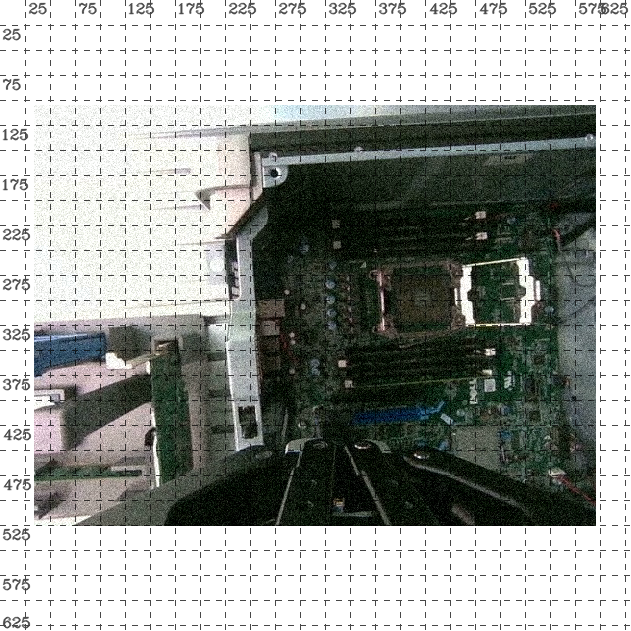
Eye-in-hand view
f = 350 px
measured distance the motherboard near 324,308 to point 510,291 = 19 cm
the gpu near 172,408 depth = 31 cm
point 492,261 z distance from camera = 35 cm
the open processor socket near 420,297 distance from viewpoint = 35 cm
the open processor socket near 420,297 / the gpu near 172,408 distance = 26 cm
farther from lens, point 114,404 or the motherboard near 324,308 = the motherboard near 324,308
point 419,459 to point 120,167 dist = 41 cm
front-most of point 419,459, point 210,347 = point 419,459
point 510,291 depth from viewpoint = 35 cm
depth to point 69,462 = 37 cm
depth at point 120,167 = 36 cm
